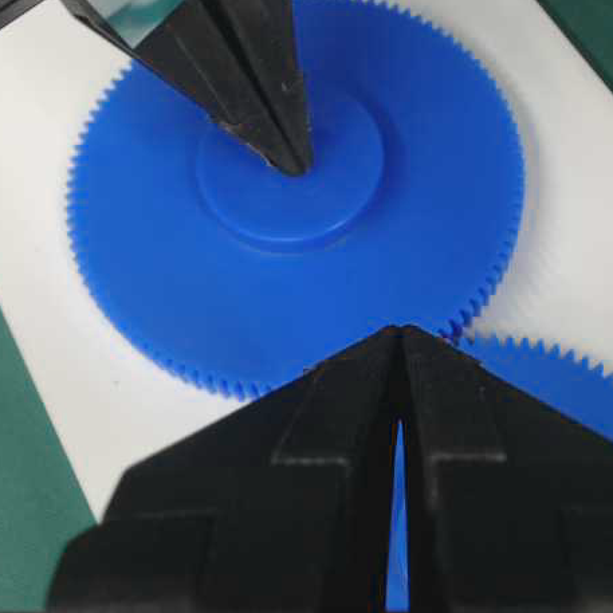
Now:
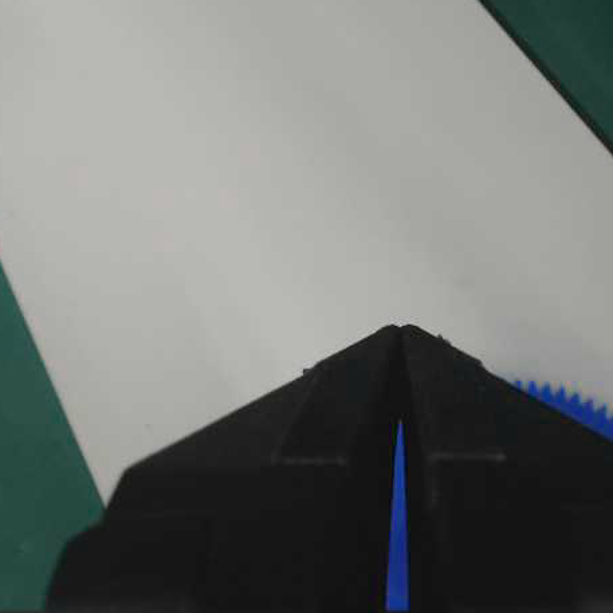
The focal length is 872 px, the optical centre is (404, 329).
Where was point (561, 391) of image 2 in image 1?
[555, 347]
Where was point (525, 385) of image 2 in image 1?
[518, 341]
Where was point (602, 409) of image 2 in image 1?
[599, 367]
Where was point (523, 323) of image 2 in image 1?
[517, 275]
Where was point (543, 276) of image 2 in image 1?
[538, 224]
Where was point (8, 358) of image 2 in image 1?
out of view
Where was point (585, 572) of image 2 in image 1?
on the gripper
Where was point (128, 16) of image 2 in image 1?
out of view
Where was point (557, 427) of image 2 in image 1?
on the gripper
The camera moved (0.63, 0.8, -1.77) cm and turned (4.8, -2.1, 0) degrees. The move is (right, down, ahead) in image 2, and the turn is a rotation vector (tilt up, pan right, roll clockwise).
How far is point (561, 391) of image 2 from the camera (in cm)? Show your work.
In image 1: (555, 347)
Lens distortion: small
Corrected for the turn = (555, 347) rotated by (-4.8, 2.1, 0) degrees = (589, 421)
Shift in y = 421 - 391 = 30 px
Pixels from centre = 421 - 329 = 92 px
Depth = (focal length * move down - pixels from centre * move ahead) / shift = (872 * 0.8 - 92 * (-1.77)) / 30 = (697.6 - (-162.84)) / 30 = 860.44 / 30 = 28.7 cm
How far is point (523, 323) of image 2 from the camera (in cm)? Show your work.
In image 1: (517, 275)
Lens distortion: small
Corrected for the turn = (517, 275) rotated by (-4.8, 2.1, 0) degrees = (549, 348)
Shift in x = 549 - 523 = 26 px
Pixels from centre = 549 - 404 = 145 px
Depth = (focal length * move right - pixels from centre * move ahead) / shift = (872 * 0.63 - 145 * (-1.77)) / 26 = (549.36 - (-256.65)) / 26 = 806.01 / 26 = 31.0 cm
